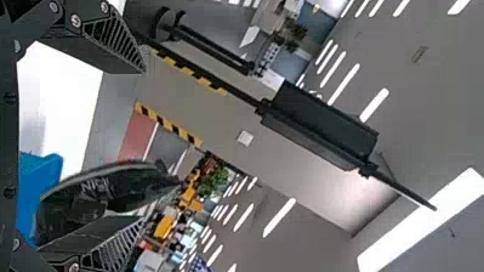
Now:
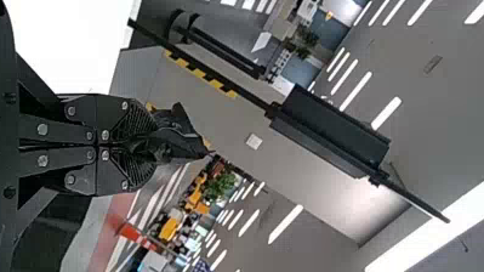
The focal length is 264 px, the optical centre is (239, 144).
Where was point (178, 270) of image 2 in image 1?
[175, 267]
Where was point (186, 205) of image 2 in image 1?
[180, 203]
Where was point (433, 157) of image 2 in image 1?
[420, 146]
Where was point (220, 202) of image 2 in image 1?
[214, 197]
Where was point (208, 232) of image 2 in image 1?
[203, 228]
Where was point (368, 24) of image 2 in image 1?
[354, 16]
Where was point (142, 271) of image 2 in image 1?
[138, 270]
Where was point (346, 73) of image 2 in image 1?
[334, 66]
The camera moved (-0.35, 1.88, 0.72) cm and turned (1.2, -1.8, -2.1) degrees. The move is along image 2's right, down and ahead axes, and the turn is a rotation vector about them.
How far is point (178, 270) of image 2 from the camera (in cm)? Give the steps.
Match in image 1: (175, 267)
Lens distortion: small
Corrected for the turn = (175, 267) rotated by (-1.2, 1.8, 2.1) degrees = (179, 271)
Disparity in x = 179 − 178 = 1 px, too small to triangulate
Estimated depth ≈ 706.1 cm
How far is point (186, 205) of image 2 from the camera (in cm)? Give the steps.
Match in image 1: (180, 203)
Lens distortion: small
Corrected for the turn = (180, 203) rotated by (-1.2, 1.8, 2.1) degrees = (186, 206)
Disparity in y = 206 − 205 = 1 px, too small to triangulate
Estimated depth ≈ 797.2 cm
